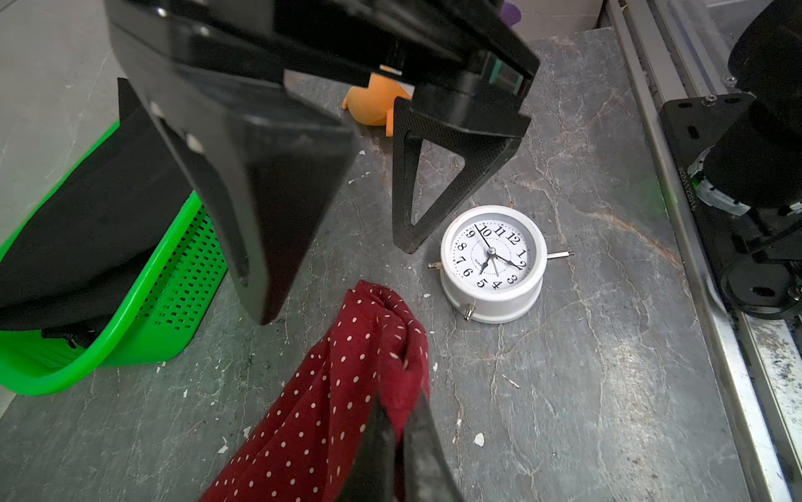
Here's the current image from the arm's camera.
in this photo, which way does the red cloth at (293, 462) have to slide to end up at the white alarm clock: right or left?
Right.
At a 200 millimetres opening, is the white alarm clock too wide for the gripper fingers? Answer yes or no.
No.
To place the red cloth at (293, 462) at the white alarm clock, would a person move it down or up in the picture?
Up.
